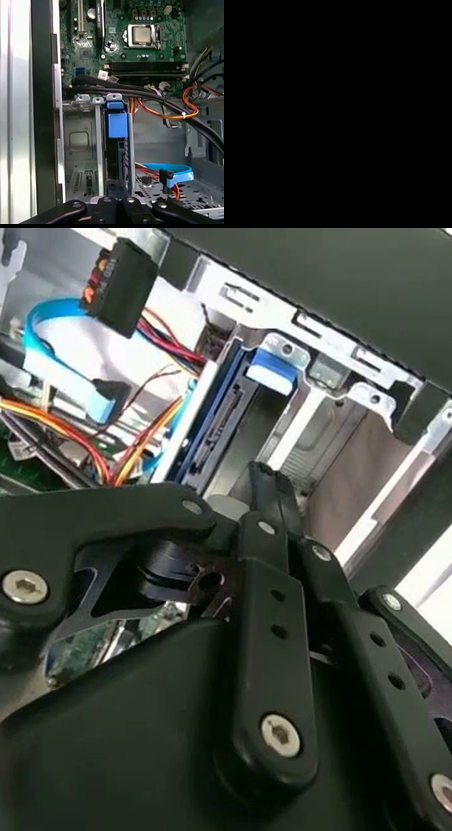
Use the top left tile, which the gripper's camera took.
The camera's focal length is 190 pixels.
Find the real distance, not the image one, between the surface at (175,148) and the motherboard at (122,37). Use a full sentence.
The estimated distance from the motherboard at (122,37) to the surface at (175,148) is 24.1cm.
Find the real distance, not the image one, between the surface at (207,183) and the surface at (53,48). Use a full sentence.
The estimated distance from the surface at (53,48) to the surface at (207,183) is 30.8cm.
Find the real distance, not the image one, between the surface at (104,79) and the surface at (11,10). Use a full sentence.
The estimated distance from the surface at (11,10) to the surface at (104,79) is 24.6cm.
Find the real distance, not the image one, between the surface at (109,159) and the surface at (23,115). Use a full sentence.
The estimated distance from the surface at (23,115) to the surface at (109,159) is 21.8cm.
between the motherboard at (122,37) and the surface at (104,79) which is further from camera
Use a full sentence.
Out of the motherboard at (122,37) and the surface at (104,79), the one further from the camera is the motherboard at (122,37).
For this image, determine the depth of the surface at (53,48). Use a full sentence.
The estimated depth of the surface at (53,48) from the camera is 18.5cm.
